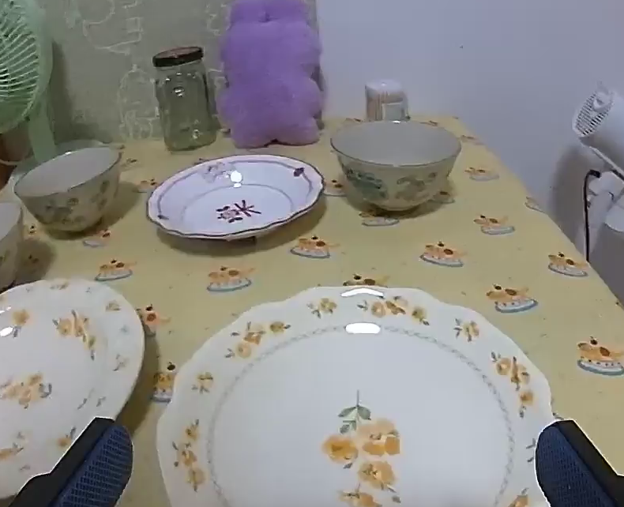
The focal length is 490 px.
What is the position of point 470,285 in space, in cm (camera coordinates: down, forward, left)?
(2.5, 38.2, -12.9)

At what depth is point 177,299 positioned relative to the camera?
389 mm

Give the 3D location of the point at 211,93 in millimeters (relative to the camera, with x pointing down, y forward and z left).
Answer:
(-246, 710, 155)

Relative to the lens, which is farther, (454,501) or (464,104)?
(464,104)

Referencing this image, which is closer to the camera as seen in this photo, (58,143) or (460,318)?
(460,318)

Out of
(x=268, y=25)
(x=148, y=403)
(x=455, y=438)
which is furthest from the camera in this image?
(x=268, y=25)

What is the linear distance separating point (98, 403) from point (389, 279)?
9.56 inches

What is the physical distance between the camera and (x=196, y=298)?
1.271ft

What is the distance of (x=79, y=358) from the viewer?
1.051 feet

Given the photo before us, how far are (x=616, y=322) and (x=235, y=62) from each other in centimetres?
55.1

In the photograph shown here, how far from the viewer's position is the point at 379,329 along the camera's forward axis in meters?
0.320

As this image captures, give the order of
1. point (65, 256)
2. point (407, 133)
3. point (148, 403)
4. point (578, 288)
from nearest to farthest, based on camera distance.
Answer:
point (148, 403) → point (578, 288) → point (65, 256) → point (407, 133)

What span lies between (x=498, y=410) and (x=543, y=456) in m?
0.182

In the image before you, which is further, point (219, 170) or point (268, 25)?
point (268, 25)

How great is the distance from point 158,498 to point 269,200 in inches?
13.29

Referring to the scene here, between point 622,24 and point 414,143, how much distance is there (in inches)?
21.61

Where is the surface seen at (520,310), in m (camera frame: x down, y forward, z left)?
(0.043, 0.351, -0.161)

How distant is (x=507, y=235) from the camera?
442 mm

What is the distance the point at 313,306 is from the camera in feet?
1.070

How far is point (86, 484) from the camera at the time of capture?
7.6cm

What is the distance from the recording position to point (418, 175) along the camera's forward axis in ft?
1.396

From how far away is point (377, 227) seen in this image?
1.526ft

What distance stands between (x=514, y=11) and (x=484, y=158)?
292 mm
